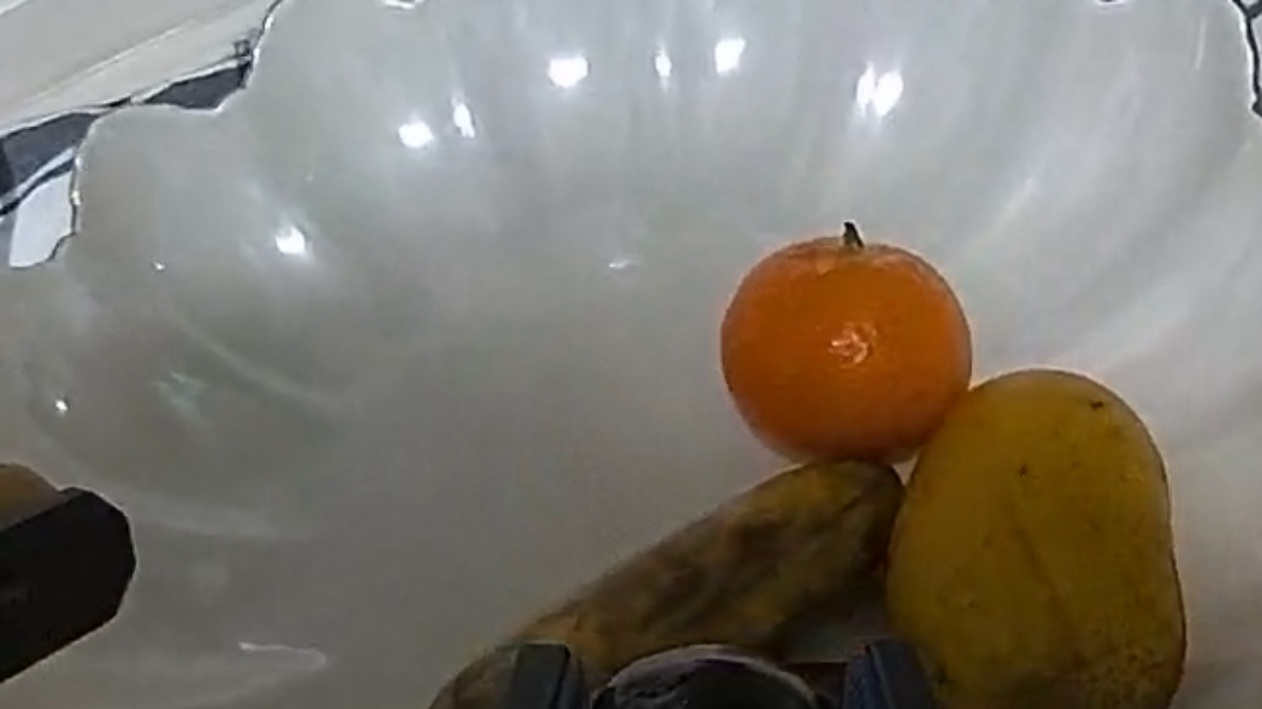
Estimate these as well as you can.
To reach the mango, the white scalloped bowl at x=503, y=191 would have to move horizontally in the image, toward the right.
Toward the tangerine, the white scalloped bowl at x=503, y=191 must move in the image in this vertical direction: down.
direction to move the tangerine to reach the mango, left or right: right
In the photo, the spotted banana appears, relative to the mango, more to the left.
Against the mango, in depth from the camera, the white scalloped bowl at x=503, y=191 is farther.
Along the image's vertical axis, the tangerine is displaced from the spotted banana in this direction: up.
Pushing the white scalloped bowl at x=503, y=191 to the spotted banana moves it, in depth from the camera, closer
